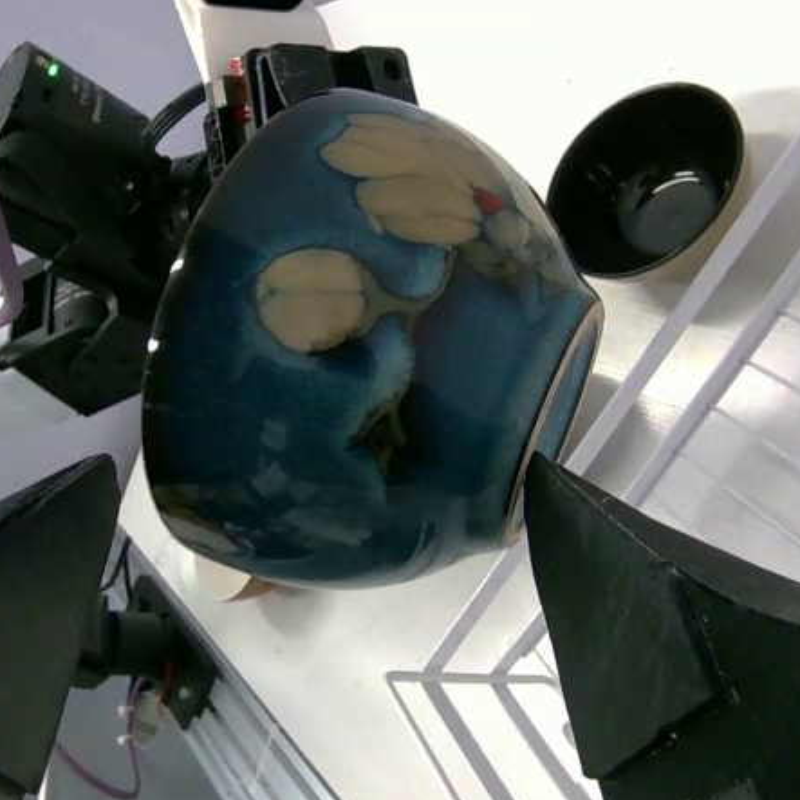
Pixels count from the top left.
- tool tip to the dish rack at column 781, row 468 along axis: 4.4 in
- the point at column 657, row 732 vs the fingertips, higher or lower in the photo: lower
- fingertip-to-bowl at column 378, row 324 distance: 1.5 in
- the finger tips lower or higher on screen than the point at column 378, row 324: lower
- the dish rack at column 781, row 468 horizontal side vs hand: right
